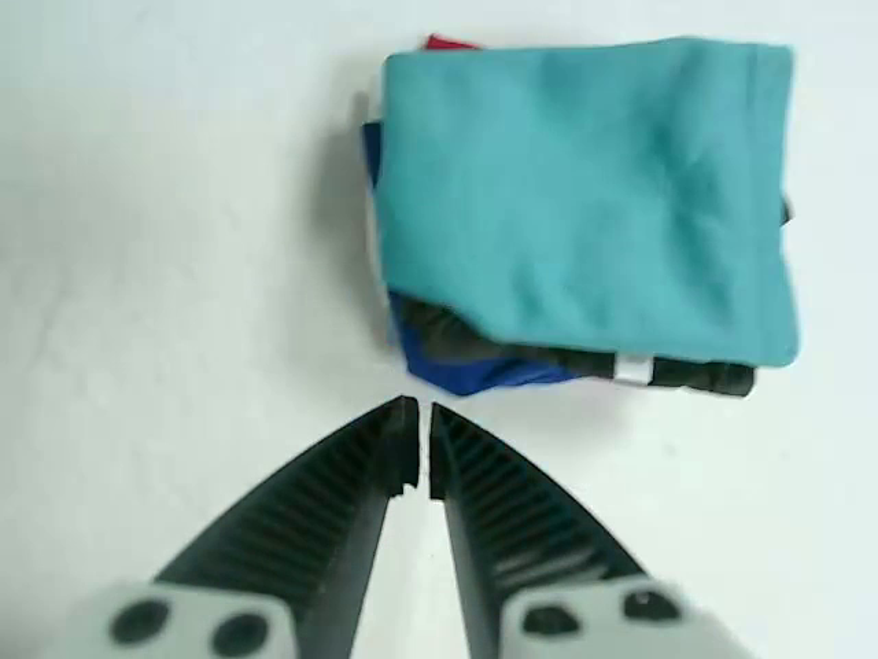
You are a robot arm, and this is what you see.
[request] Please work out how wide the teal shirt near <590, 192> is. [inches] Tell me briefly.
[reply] Probably around 7.1 inches.
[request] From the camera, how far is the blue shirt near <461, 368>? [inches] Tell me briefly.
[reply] Maybe 10.2 inches.
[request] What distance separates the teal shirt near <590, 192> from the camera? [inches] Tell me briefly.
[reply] About 10.4 inches.
